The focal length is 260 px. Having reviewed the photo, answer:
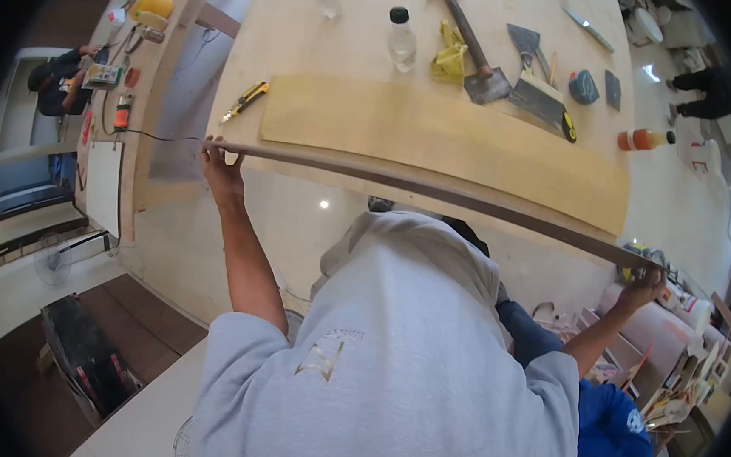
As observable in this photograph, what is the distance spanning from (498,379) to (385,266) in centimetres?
18.1

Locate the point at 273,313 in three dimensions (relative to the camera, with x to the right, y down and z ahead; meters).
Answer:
(-0.147, 0.134, 0.379)

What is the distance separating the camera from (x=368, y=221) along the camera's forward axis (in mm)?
512

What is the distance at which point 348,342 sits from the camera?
243 millimetres

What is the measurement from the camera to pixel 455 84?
0.498 m

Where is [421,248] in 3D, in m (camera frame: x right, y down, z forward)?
(0.082, 0.029, 0.376)

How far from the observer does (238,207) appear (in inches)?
18.63

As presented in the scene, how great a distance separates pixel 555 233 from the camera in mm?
431

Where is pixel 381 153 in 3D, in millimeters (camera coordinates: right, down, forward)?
(33, -158, 534)

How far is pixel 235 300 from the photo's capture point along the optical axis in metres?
0.381

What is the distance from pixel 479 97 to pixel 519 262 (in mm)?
1131

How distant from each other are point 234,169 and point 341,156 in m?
0.243

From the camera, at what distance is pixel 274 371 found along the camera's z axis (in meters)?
0.212

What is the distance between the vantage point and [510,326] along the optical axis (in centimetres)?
99.0

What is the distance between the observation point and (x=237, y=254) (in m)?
0.407

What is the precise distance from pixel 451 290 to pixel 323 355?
18.4cm
